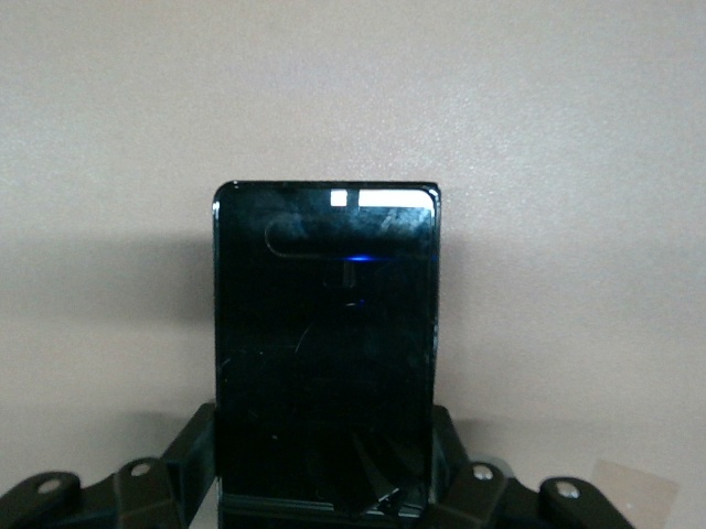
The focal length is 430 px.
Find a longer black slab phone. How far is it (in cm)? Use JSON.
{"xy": [327, 265], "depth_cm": 13.1}
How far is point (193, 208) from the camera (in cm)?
14.5
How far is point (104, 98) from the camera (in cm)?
14.3
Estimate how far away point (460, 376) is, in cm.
14.8
